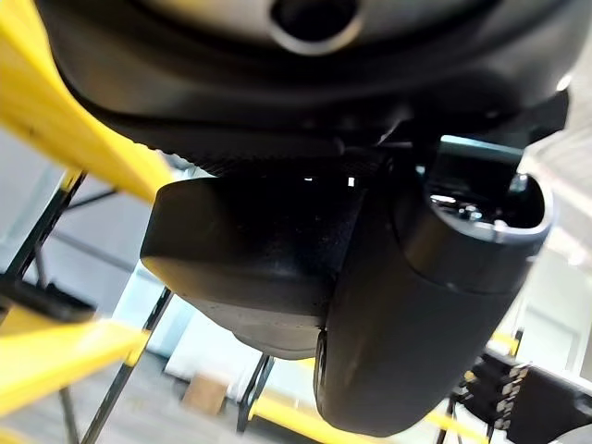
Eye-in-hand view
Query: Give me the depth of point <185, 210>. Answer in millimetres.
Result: 97
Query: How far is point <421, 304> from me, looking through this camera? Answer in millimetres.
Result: 64
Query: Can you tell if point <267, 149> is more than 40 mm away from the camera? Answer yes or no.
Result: yes
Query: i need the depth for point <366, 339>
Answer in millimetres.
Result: 75
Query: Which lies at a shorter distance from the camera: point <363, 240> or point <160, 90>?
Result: point <160, 90>
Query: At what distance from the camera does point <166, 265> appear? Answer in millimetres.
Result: 96
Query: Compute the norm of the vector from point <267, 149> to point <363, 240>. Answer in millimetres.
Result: 32
